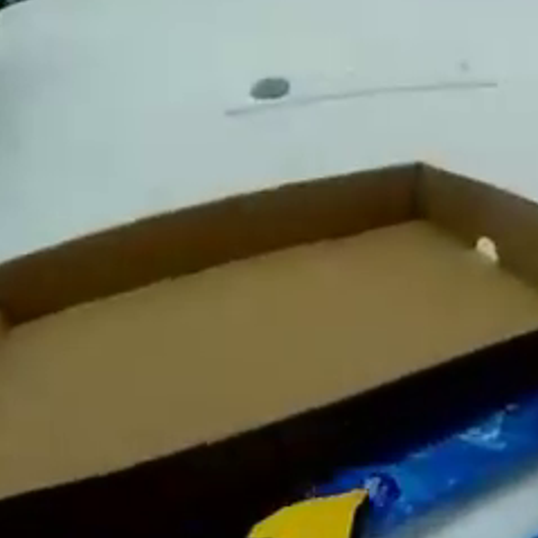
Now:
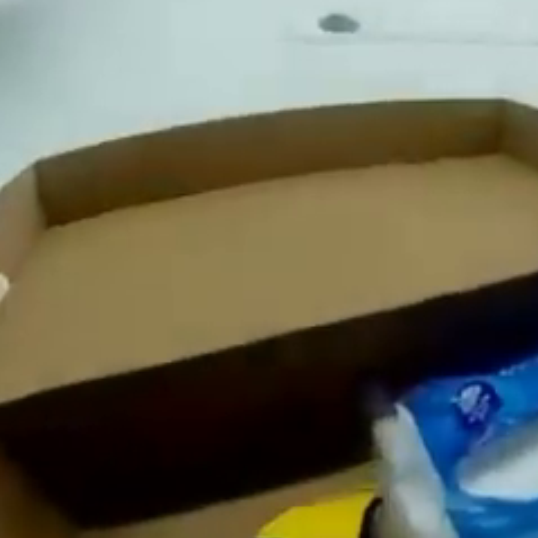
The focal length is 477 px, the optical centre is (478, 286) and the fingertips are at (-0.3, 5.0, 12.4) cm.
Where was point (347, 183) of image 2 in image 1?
[277, 266]
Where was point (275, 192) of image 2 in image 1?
[206, 283]
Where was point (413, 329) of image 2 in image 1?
[325, 428]
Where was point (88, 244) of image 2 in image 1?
[46, 345]
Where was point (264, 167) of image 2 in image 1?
[196, 258]
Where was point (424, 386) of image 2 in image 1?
[341, 474]
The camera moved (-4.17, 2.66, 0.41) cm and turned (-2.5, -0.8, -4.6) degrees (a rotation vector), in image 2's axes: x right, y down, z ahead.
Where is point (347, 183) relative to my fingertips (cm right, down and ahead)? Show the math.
Same point in image 1: (277, 266)
Lens distortion: too large to triangulate
Depth by eye ≈ 24.9 cm
Right of the camera ≈ -7.1 cm
Down from the camera ≈ -5.6 cm
From the fingertips = (right, down, depth) − fingertips = (-7.1, -5.6, 24.9) − (-0.3, 5.0, 12.4) = (-6.8, -10.6, 12.5) cm
Between the fingers? no
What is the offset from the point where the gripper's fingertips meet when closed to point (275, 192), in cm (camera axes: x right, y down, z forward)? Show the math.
Same point in image 1: (206, 283)
Lens distortion: too large to triangulate
Depth by eye ≈ 23.2 cm
Right of the camera ≈ -10.7 cm
Down from the camera ≈ -5.0 cm
From the fingertips = (right, down, depth) − fingertips = (-10.7, -5.0, 23.2) − (-0.3, 5.0, 12.4) = (-10.4, -10.0, 10.8) cm
Between the fingers? no
